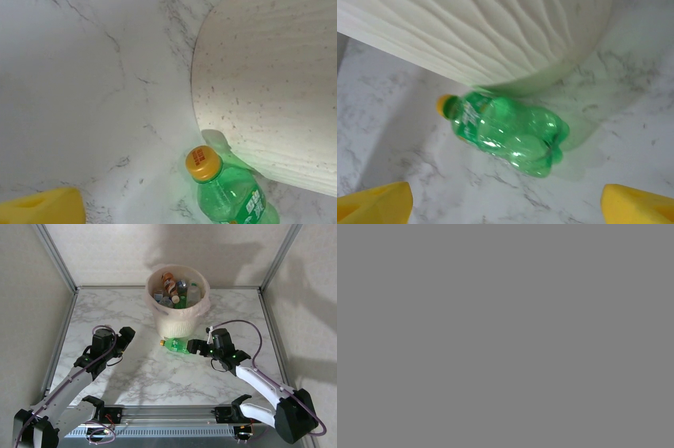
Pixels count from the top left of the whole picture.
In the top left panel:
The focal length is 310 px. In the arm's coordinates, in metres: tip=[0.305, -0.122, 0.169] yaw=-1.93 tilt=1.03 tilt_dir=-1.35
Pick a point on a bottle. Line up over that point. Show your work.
Bottle: at (235, 202)
Spot straight below the gripper: (11, 151)
Error right in the image ≈ 0.170 m
Error up in the image ≈ -0.065 m
Image right, in the arm's axes = (cos(yaw), sin(yaw)) = (cos(-1.93), sin(-1.93)) = (-0.352, -0.936)
Image up, in the arm's axes = (-sin(yaw), cos(yaw)) = (0.936, -0.352)
Move = error right · image right + error up · image up = 0.170 · (-0.352, -0.936) + (-0.065) · (0.936, -0.352) = (-0.121, -0.136) m
Goal = tip + move = (0.305, -0.122) + (-0.121, -0.136) = (0.184, -0.258) m
Length of the move = √((-0.121)² + (-0.136)²) = 0.182 m
Lined up to begin with (within 0.02 m)? 0.182 ≥ 0.02, so no
